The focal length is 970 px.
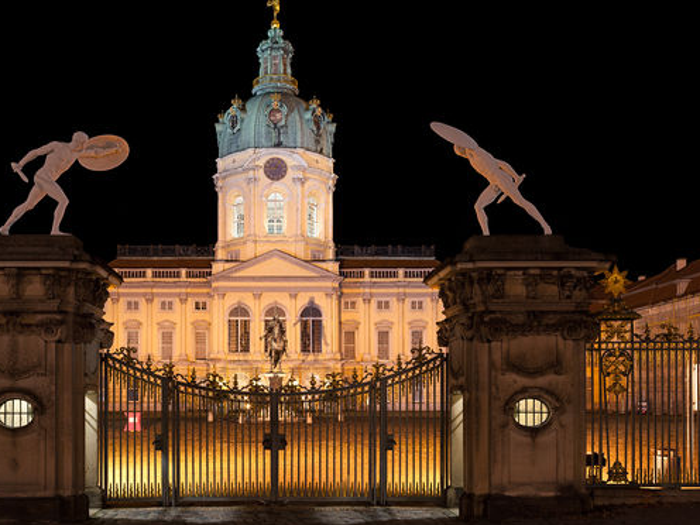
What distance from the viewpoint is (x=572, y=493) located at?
520 inches

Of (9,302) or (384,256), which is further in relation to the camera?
(384,256)

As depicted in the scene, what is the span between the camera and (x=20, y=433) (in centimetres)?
1258

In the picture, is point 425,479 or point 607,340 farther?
point 425,479

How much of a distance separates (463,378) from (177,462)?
4.21m

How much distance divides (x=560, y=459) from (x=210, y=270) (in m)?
59.2

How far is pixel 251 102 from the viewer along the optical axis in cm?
7245

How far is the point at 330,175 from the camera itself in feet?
243

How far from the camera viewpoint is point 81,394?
12931 millimetres

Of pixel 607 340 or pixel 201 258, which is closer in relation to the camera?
pixel 607 340

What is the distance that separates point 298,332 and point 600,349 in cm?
5543

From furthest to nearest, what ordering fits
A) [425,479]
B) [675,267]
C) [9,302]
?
[675,267]
[425,479]
[9,302]

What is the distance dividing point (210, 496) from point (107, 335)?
2.88 metres

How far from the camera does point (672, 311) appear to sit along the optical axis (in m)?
56.3

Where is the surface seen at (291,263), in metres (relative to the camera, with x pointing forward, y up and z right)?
(68.76, -0.05, -4.18)

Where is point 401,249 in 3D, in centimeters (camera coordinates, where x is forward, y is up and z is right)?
(7754, 107, 406)

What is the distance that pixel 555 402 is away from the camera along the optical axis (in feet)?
43.4

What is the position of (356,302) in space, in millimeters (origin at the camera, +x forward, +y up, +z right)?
(71956, -2976, 442)

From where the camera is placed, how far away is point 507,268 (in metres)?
13.1

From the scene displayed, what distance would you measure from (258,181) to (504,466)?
59.0 m

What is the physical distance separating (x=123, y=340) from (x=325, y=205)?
18275 millimetres

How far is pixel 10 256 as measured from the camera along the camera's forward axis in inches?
486

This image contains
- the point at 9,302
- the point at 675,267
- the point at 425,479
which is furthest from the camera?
the point at 675,267
